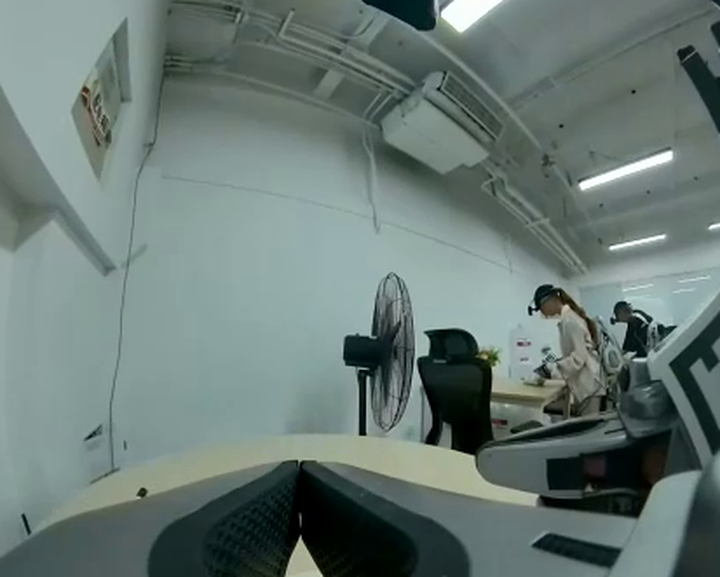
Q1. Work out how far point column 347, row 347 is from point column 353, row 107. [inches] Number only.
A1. 91.2

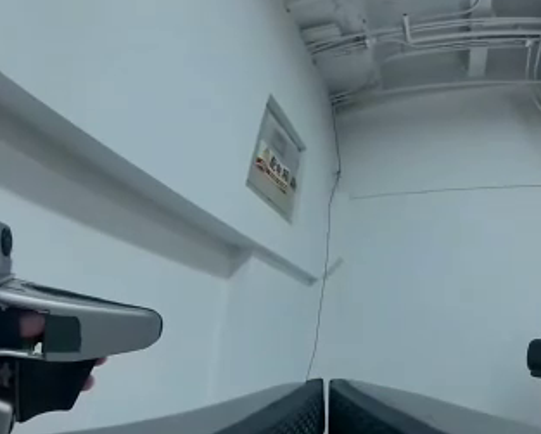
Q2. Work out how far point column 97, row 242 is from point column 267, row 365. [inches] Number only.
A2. 36.4

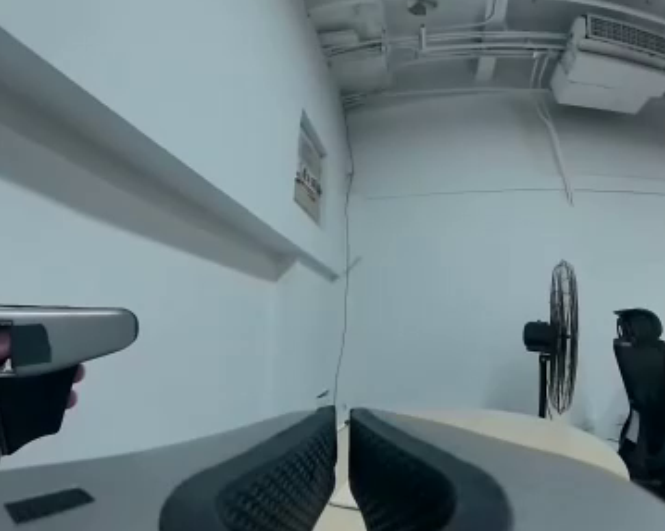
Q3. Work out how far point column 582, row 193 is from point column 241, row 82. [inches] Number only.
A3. 97.9

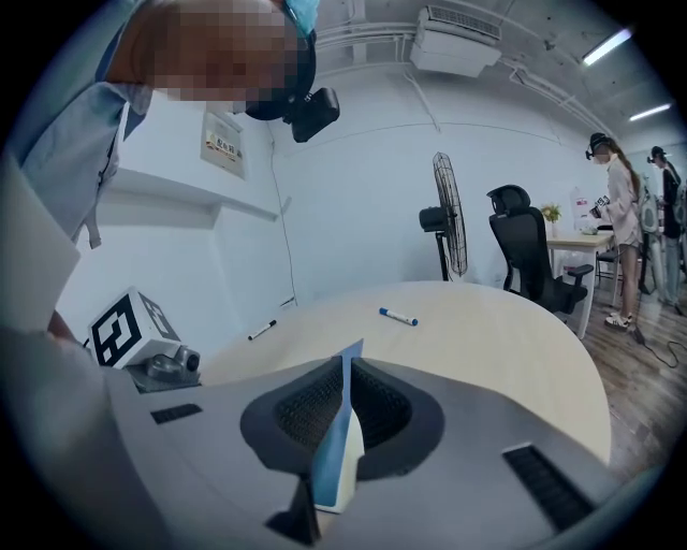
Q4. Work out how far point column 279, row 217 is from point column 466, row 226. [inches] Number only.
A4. 74.4

